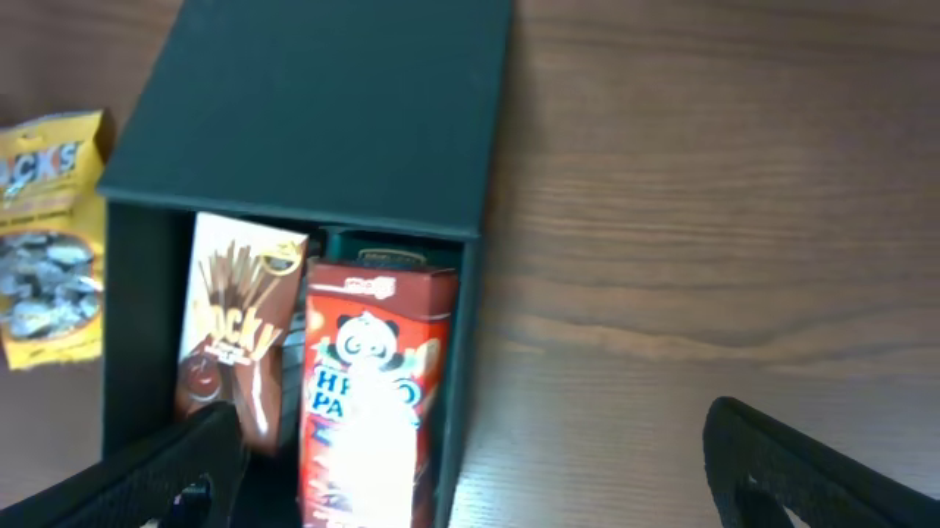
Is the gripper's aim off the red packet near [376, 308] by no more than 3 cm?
No.

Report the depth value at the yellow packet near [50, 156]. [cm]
31.4

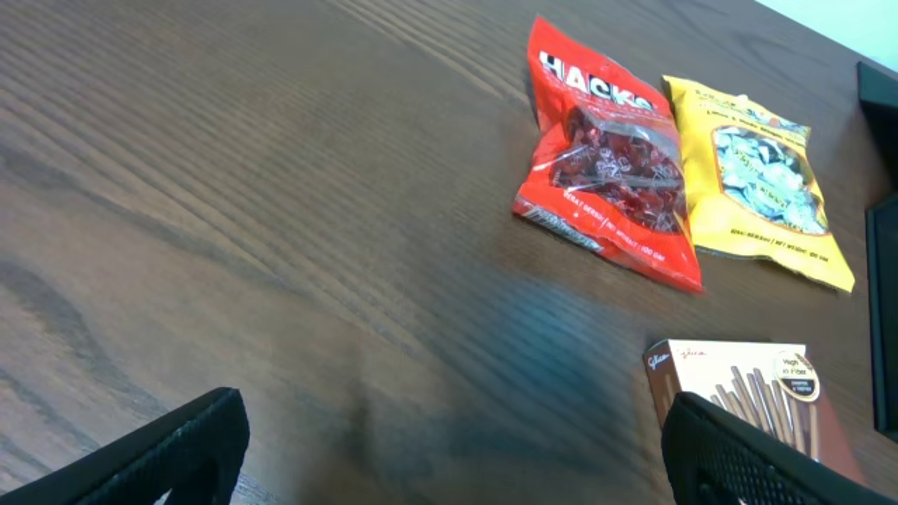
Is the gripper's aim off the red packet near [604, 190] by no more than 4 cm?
No.

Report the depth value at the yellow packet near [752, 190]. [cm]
26.8

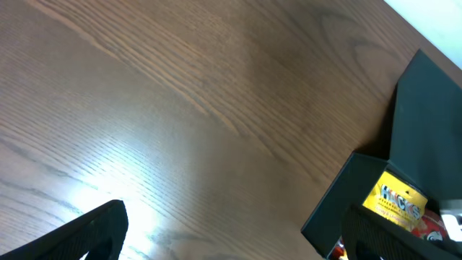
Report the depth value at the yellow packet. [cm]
36.9

